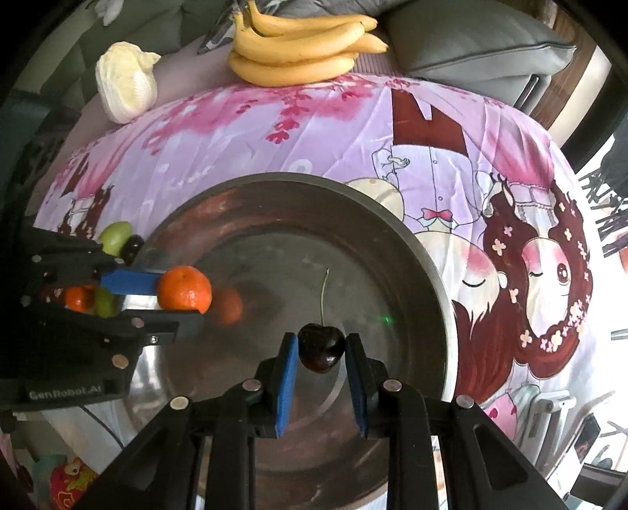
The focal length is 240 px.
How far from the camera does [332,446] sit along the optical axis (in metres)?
0.130

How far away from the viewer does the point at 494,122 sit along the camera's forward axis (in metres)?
0.193

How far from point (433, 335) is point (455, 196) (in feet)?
0.395

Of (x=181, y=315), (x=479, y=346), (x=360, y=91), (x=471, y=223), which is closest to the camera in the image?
(x=181, y=315)

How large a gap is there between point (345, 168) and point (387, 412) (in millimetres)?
179

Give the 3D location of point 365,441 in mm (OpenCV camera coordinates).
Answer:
(31, 108, 126)

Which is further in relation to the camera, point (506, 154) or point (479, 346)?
point (506, 154)

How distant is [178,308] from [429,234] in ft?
0.569

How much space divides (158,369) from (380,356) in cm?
16.8

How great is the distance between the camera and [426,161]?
18.3 centimetres

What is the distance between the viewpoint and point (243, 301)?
164 mm

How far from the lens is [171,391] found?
147mm

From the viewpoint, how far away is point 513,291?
140 mm

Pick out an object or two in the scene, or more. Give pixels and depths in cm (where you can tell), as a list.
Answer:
- pale cabbage (126, 86)
- dark cherry (322, 347): 11.7 cm

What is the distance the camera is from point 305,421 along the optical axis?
0.138 m

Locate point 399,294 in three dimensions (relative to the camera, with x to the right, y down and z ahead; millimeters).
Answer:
(50, 12, 144)

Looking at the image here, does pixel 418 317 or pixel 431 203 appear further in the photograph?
pixel 431 203

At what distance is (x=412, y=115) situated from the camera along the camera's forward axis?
0.663 ft
